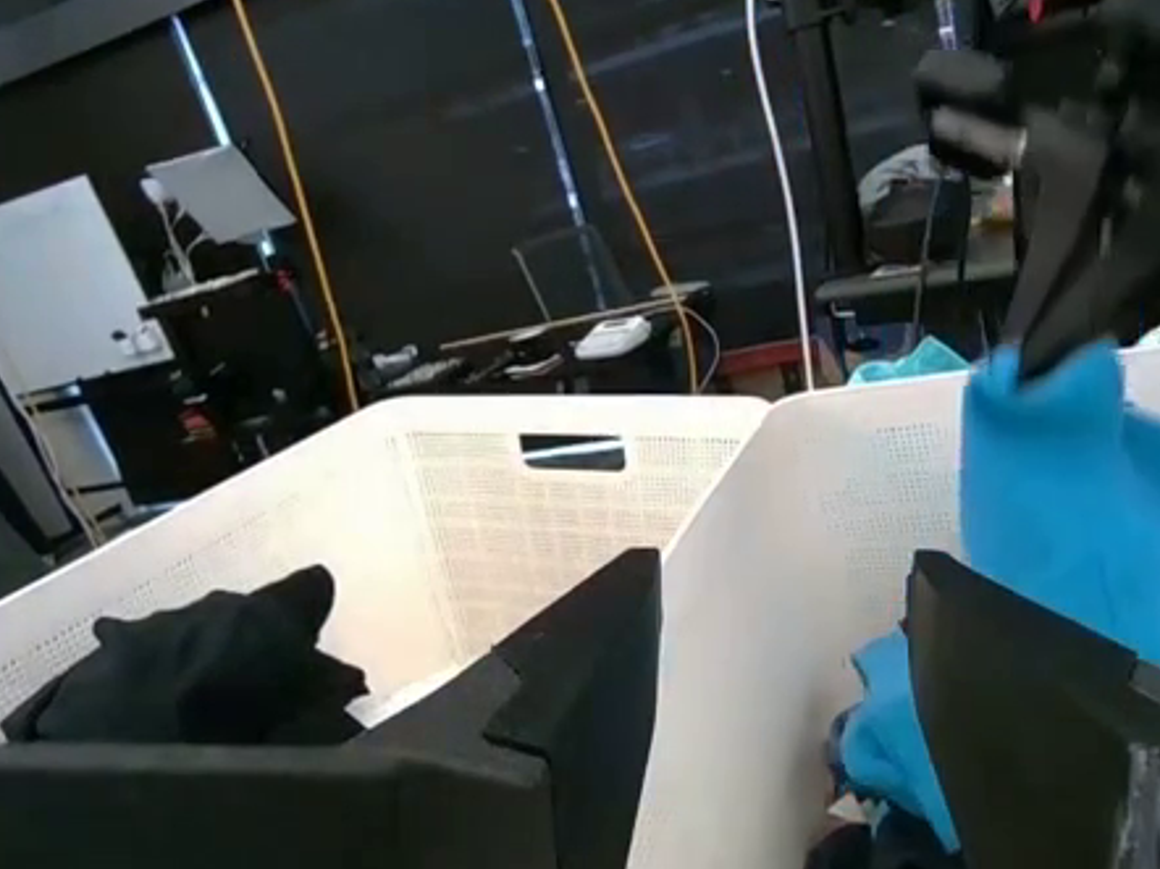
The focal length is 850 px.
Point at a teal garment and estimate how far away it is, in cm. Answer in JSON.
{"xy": [1124, 526], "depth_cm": 28.7}
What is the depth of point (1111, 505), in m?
0.288
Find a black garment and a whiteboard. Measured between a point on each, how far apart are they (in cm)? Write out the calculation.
Black garment: pixel (208, 673), depth: about 30.0 cm
Whiteboard: pixel (32, 258), depth: about 338.7 cm
Gap in the image plane: about 259.7 cm
Depth gap = 338.7 - 30.0 = 308.7 cm
Straight-line distance = sqrt(gap in the image plane^2 + depth gap^2) = sqrt(259.7^2 + 308.7^2) = 403.4 cm
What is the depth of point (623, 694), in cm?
8.0
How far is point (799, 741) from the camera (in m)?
0.441
